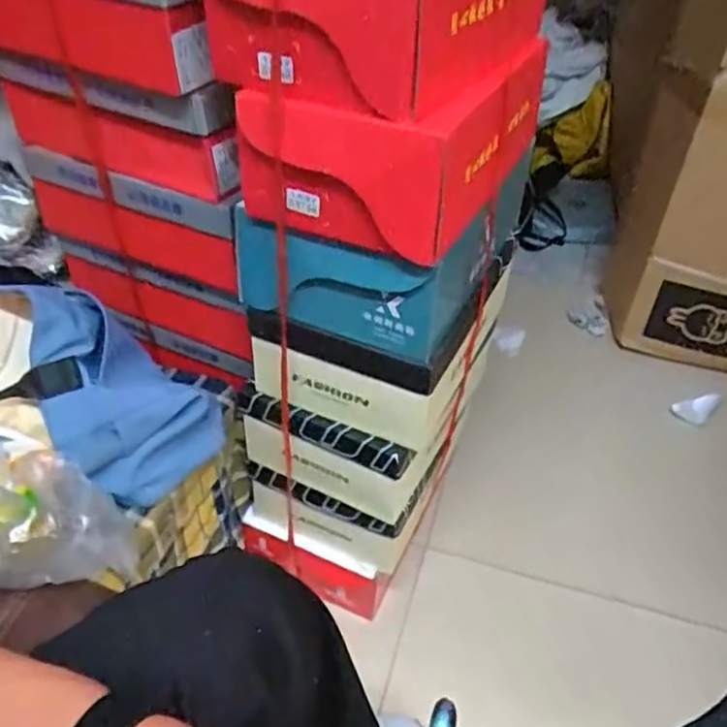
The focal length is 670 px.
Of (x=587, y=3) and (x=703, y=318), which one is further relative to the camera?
(x=587, y=3)

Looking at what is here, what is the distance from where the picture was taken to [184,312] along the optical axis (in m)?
0.839

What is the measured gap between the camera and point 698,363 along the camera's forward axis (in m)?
1.295

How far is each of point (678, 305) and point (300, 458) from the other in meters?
0.880

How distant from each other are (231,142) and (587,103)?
4.861ft

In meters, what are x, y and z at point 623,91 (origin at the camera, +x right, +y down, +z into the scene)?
(0.733, -0.765, 1.878)

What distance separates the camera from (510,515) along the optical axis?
1.309 m

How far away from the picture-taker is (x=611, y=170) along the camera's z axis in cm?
170.2

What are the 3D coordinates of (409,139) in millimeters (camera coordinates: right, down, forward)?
(35, -172, 513)

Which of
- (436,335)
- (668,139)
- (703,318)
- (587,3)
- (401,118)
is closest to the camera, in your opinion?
(401,118)

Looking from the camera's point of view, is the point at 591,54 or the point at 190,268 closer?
the point at 190,268

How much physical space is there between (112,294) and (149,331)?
6.6cm

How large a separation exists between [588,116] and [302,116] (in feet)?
5.003

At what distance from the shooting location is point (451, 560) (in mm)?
1003

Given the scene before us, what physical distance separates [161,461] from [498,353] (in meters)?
0.900

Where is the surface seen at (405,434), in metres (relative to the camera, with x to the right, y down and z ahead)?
(0.045, 0.076, 0.709)

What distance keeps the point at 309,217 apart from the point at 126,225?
29.7cm

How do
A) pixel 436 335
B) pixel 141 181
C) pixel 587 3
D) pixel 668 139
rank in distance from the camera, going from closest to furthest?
1. pixel 436 335
2. pixel 141 181
3. pixel 668 139
4. pixel 587 3

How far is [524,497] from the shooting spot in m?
1.326

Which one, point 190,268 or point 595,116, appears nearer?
point 190,268

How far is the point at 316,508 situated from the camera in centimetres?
83.3

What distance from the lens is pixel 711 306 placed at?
1273 millimetres

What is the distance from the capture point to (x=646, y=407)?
130.3 centimetres
